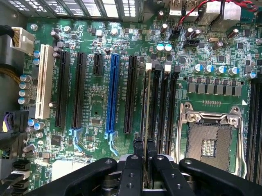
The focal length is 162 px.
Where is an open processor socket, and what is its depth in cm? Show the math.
Position in the image: (210, 141)
Edges: (175, 136), (243, 141)
Apparent size = √((243 - 175)² + (141 - 136)²) = 68 px
True size ≈ 7.6 cm
Distance = focal length · true size / apparent size = 162 · 7.6 / 68 = 18.1 cm
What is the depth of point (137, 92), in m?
0.191
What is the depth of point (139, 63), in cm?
19.1
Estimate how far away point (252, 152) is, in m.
0.182
